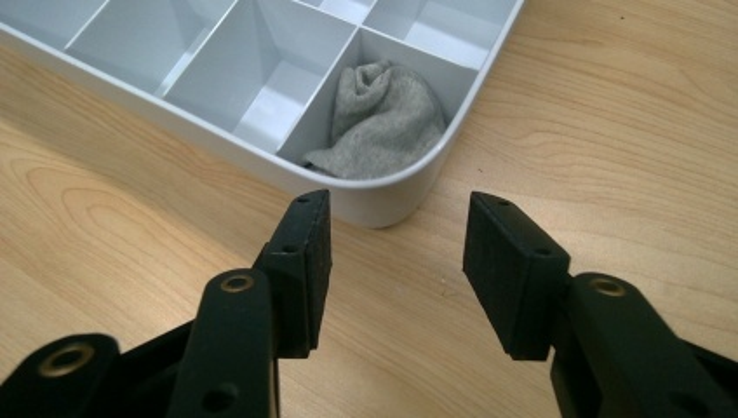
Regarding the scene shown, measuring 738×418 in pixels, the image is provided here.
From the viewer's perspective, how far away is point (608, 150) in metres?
0.200

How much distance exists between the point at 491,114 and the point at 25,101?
294mm

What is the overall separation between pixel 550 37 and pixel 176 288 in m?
0.256

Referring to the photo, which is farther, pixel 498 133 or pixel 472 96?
pixel 498 133

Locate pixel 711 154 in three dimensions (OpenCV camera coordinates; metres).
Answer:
(0.178, -0.028, 0.195)

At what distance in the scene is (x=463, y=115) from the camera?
0.127 metres

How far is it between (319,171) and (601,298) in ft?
0.446

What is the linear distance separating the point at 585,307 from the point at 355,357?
13.6cm

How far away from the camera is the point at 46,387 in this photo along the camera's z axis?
4.9 centimetres

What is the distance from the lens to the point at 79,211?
217mm

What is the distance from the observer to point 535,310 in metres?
0.075

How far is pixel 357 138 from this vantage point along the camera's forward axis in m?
0.170

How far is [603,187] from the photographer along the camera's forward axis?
195mm

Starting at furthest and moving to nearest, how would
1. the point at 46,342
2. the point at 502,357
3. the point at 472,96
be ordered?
1. the point at 46,342
2. the point at 502,357
3. the point at 472,96

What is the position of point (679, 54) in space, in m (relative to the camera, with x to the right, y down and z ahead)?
(0.177, -0.088, 0.214)

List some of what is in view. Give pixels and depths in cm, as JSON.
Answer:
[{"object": "crumpled grey sock", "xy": [378, 119], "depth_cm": 17.1}]

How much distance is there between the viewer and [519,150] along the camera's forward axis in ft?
0.671
